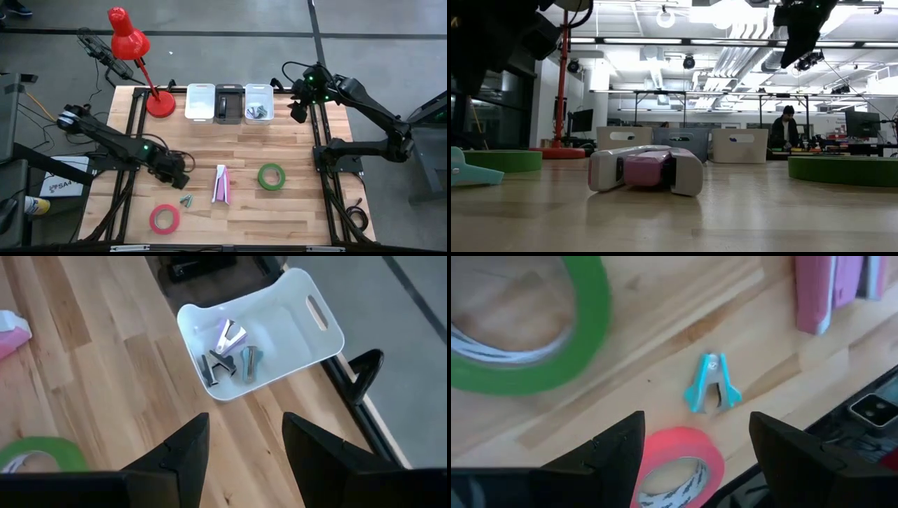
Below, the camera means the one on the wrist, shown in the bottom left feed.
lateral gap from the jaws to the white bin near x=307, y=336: 0.12 m right
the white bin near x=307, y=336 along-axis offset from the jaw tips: 0.27 m
